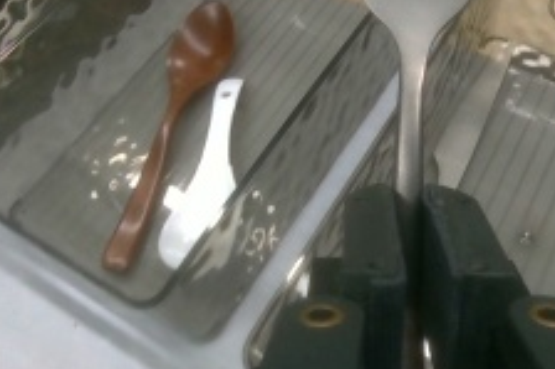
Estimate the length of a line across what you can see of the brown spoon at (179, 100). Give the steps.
True size ~ 17.5 cm
Edge pixels: (108, 267), (221, 3)
Size in pixels = sqrt((221 - 108)**2 + (267 - 3)**2) = 287 px
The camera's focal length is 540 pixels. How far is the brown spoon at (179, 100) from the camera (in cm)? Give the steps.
Distance = focal length * true size / size in pixels = 540 * 17.5 / 287 = 32.9 cm
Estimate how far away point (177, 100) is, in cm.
32.3
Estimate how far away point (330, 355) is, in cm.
6.0
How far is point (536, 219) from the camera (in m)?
0.29
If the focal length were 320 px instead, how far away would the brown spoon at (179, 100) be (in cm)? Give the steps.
Distance = focal length * true size / size in pixels = 320 * 17.5 / 287 = 19.5 cm
